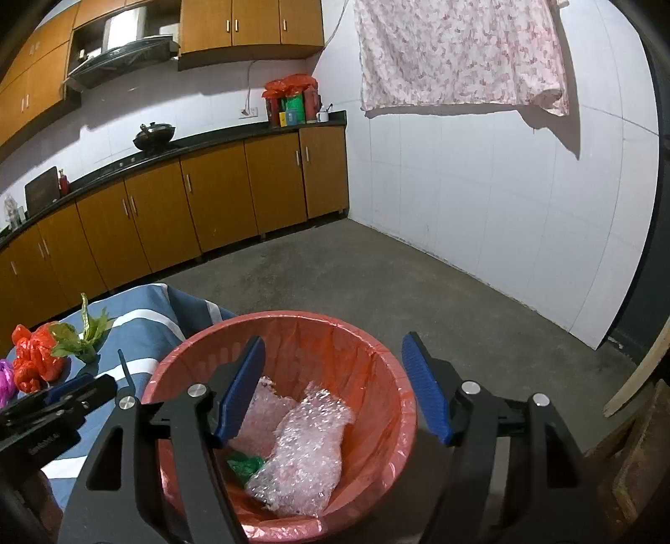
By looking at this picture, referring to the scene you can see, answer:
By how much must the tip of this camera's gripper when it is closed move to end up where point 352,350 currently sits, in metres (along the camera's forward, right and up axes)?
(0.178, 0.020, -0.059)

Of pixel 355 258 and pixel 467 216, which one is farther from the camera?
pixel 355 258

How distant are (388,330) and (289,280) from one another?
61.2 cm

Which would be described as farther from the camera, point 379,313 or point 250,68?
point 250,68

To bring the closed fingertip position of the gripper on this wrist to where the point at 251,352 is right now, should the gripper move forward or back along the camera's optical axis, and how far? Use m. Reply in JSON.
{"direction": "back", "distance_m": 0.023}

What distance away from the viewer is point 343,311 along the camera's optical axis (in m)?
1.106

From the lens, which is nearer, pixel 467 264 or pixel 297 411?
pixel 297 411

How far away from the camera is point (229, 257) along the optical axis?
1635mm

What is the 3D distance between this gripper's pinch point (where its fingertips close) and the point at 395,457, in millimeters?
125

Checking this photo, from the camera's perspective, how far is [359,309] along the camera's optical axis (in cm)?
110.3

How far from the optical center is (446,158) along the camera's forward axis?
1.111m

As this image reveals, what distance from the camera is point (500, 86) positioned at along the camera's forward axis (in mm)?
678

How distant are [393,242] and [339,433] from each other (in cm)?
148.3

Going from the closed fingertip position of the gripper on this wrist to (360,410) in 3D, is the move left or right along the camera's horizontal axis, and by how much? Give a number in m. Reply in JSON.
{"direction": "right", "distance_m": 0.032}

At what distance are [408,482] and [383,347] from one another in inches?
19.08

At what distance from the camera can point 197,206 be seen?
1.413m

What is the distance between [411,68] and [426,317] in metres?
1.264

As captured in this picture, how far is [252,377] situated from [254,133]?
1.665 meters

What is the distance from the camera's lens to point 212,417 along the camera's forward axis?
0.225ft

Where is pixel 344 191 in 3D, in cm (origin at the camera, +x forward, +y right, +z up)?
(194.0, 7.3, 63.0)

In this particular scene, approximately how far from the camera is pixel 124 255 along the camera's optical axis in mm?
1242

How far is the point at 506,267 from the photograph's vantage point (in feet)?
3.389

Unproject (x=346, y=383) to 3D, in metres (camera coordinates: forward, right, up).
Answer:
(0.329, 0.016, -0.152)

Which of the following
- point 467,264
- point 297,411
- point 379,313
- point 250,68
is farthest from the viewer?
point 250,68

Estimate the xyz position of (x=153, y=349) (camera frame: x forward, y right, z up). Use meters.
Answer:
(0.282, -0.252, -0.107)

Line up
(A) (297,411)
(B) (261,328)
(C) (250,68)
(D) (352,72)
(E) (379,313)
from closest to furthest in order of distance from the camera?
1. (A) (297,411)
2. (B) (261,328)
3. (E) (379,313)
4. (D) (352,72)
5. (C) (250,68)

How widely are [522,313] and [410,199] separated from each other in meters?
0.898
